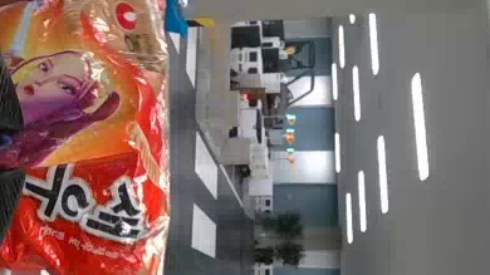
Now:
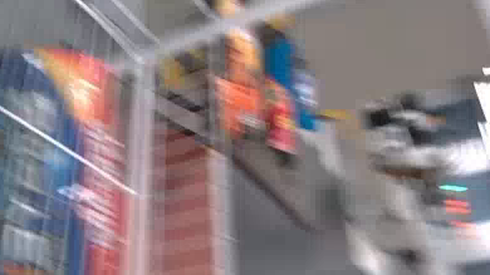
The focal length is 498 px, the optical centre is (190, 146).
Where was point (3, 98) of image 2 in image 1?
out of view
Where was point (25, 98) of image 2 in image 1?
out of view
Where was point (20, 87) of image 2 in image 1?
out of view
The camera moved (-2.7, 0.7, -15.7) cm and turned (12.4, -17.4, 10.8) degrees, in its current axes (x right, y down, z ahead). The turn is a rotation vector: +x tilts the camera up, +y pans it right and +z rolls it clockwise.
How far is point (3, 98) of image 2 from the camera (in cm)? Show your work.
Same point in image 1: out of view, so can't triangulate
Depth by eye: about 47.2 cm
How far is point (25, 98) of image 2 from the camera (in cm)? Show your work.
Same point in image 1: out of view, so can't triangulate
Depth by eye: about 46.5 cm
